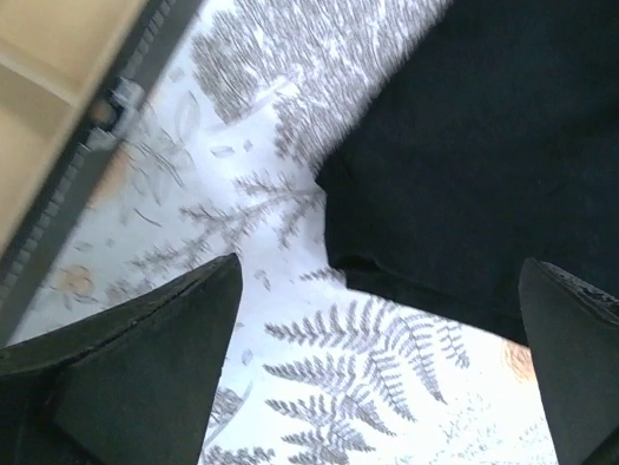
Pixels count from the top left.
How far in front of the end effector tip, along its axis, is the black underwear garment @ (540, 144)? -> 0.100 m
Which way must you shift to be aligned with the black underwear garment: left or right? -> right
